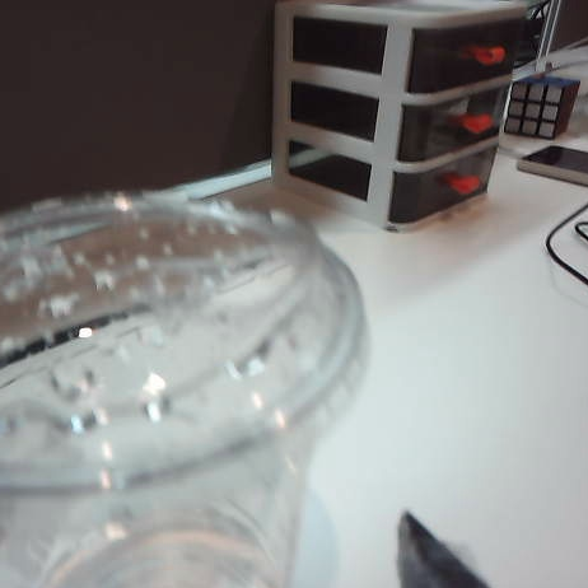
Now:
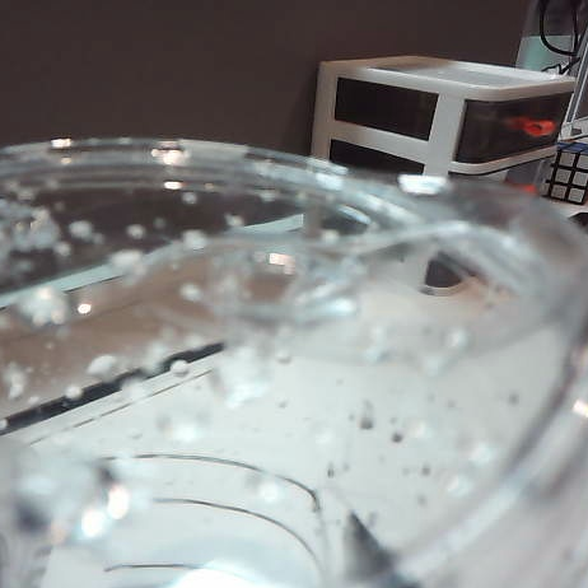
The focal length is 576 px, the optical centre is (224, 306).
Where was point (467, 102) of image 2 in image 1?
[415, 31]
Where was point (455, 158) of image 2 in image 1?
[407, 90]
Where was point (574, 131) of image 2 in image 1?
[548, 64]
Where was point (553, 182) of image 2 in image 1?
[523, 118]
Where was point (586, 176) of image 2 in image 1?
[555, 110]
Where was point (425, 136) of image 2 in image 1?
[378, 70]
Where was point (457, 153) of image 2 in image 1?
[409, 84]
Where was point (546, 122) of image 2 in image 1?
[497, 49]
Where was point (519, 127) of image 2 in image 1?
[471, 56]
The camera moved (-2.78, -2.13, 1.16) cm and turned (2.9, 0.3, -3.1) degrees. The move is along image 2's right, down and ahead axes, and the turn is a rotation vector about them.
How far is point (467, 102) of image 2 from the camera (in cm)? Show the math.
Same point in image 1: (415, 31)
Lens distortion: small
Without the rotation = (415, 31) rotated by (-2.9, -0.3, 3.1) degrees = (421, 77)
Disparity in x = 421 - 467 = -46 px
Pixels from centre = 421 - 224 = 197 px
Depth = (focal length * move right - pixels from centre * move ahead) / disparity = (576 * (-2.78) - 197 * 1.16) / (-46) = (-1601.28 - 228.52) / (-46) = -1829.8 / (-46) = 39.8 cm
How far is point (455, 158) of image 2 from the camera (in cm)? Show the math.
Same point in image 1: (407, 90)
Lens distortion: small
Without the rotation = (407, 90) rotated by (-2.9, -0.3, 3.1) degrees = (411, 133)
Disparity in x = 411 - 455 = -44 px
Pixels from centre = 411 - 224 = 187 px
Depth = (focal length * move right - pixels from centre * move ahead) / disparity = (576 * (-2.78) - 187 * 1.16) / (-44) = (-1601.28 - 216.92) / (-44) = -1818.2 / (-44) = 41.3 cm
